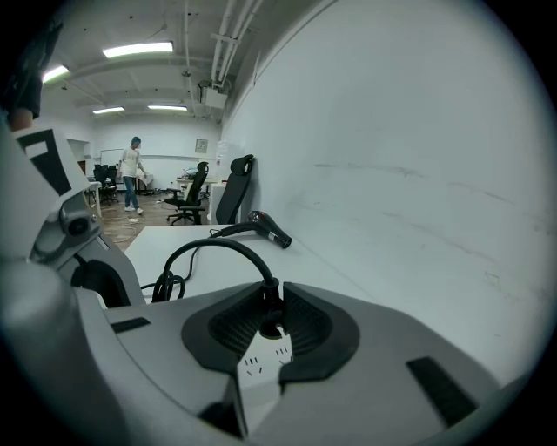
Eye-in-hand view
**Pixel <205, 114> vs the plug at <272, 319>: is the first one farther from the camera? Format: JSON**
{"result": true}

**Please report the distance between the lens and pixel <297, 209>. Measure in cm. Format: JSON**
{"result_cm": 54.6}

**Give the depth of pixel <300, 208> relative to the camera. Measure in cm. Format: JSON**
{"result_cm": 52.5}

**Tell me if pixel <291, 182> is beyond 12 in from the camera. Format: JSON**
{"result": true}

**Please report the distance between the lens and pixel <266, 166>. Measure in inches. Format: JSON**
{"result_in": 31.5}

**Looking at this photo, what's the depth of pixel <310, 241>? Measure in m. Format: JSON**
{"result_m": 0.476}

